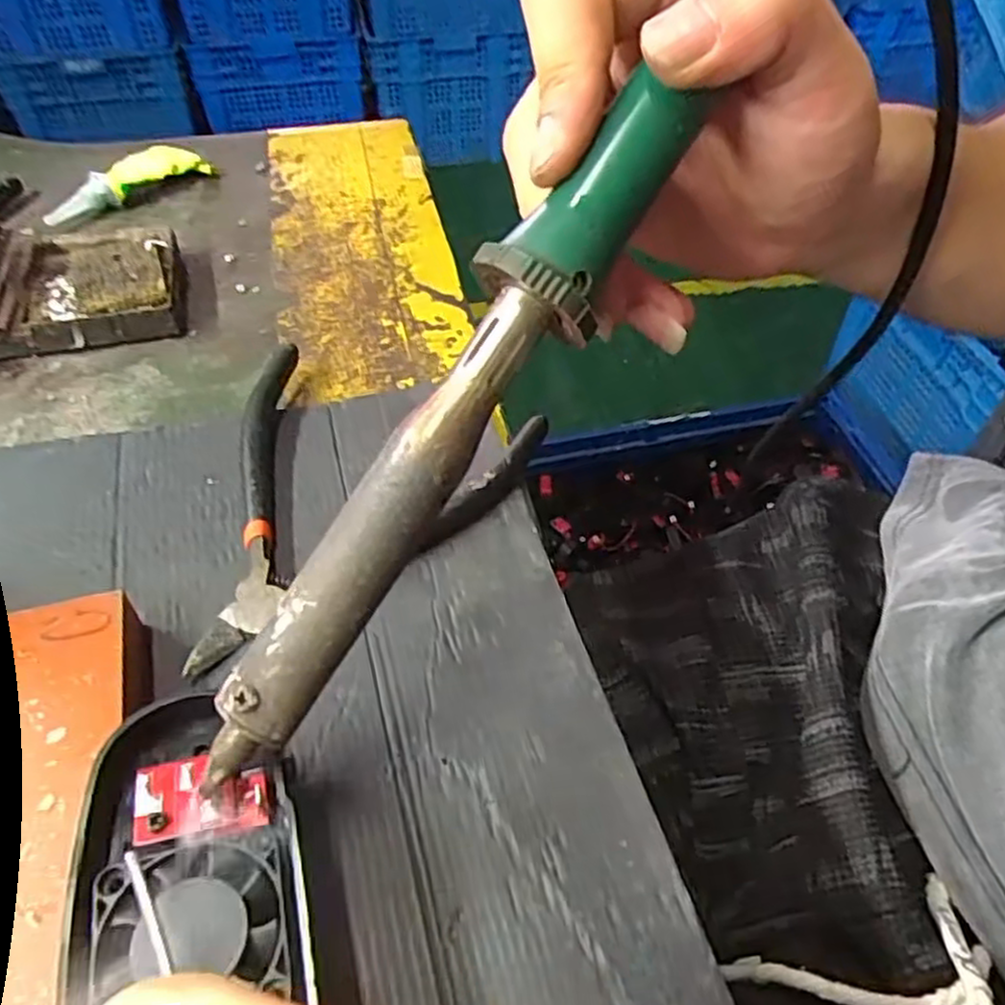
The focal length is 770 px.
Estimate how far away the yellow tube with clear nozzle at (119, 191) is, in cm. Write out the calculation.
Opposite edges: (43, 221), (211, 164)
Real size ≈ 10.0 cm
Apparent size = √((211 - 43)² + (221 - 164)²) = 177 px
Depth = focal length · real size / apparent size = 770 · 10.0 / 177 = 43.5 cm
